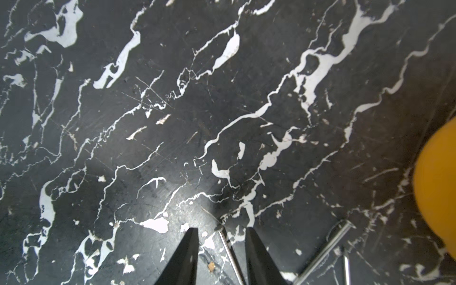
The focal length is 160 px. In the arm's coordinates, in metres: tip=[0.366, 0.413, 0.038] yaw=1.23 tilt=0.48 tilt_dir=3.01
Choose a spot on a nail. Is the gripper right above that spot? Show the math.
Nail: pixel (229, 252)
Where the gripper would land: (225, 218)
Error right in the image ≈ 0.003 m
Error up in the image ≈ -0.022 m
Image right, in the arm's axes = (cos(yaw), sin(yaw)) = (cos(1.23), sin(1.23)) = (0.334, 0.942)
Image up, in the arm's axes = (-sin(yaw), cos(yaw)) = (-0.942, 0.334)
Move = error right × image right + error up × image up = 0.003 × (0.334, 0.942) + (-0.022) × (-0.942, 0.334) = (0.022, -0.005) m
New position = tip + move = (0.366, 0.413) + (0.022, -0.005) = (0.388, 0.408) m
Distance to move = √(0.022² + (-0.005)²) = 0.023 m
Lined up (within 0.02 m)? 0.023 ≥ 0.02, so no
